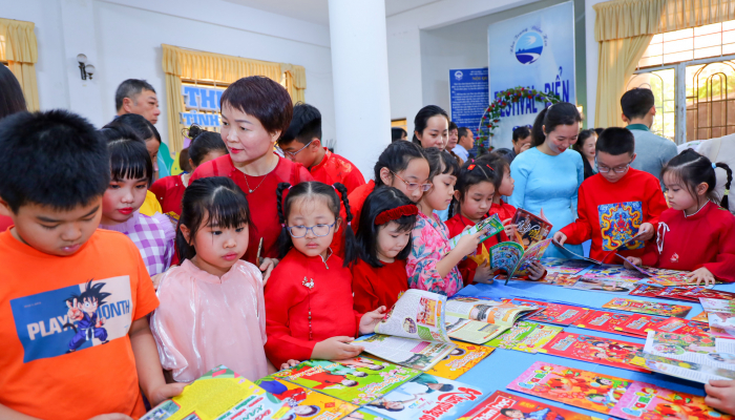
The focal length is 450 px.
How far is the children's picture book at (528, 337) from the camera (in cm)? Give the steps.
Edge pixels: (485, 343), (562, 328)
Actual size ≈ 25.8 cm
Apparent size = √((562 - 485)² + (343 - 328)²) = 78 px
Depth = focal length · actual size / apparent size = 450 · 25.8 / 78 = 148.8 cm
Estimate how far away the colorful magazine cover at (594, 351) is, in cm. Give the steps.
Edge pixels: (539, 350), (649, 370)
Actual size ≈ 33.5 cm
Apparent size = √((649 - 539)² + (370 - 350)²) = 112 px
Depth = focal length · actual size / apparent size = 450 · 33.5 / 112 = 134.6 cm
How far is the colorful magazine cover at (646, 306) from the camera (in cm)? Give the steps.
Edge pixels: (607, 302), (688, 312)
Actual size ≈ 30.7 cm
Apparent size = √((688 - 607)² + (312 - 302)²) = 82 px
Depth = focal length · actual size / apparent size = 450 · 30.7 / 82 = 168.5 cm
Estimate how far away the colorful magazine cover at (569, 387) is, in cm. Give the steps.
Edge pixels: (518, 376), (620, 397)
Actual size ≈ 26.4 cm
Apparent size = √((620 - 518)² + (397 - 376)²) = 104 px
Depth = focal length · actual size / apparent size = 450 · 26.4 / 104 = 114.2 cm
